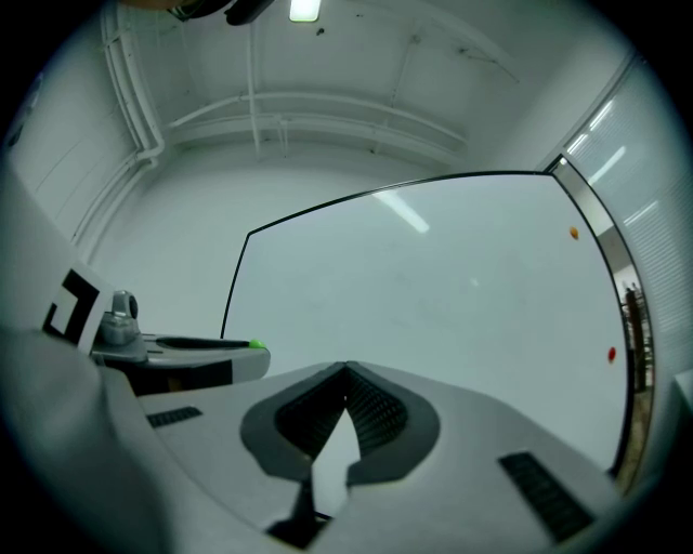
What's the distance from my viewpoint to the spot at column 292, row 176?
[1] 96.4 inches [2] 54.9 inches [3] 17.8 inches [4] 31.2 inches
[2] 54.9 inches
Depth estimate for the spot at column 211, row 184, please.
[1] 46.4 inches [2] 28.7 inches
[1] 46.4 inches
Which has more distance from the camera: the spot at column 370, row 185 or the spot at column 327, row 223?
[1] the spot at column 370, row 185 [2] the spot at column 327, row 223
[1] the spot at column 370, row 185
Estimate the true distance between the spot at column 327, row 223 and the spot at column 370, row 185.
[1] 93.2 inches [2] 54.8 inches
[2] 54.8 inches
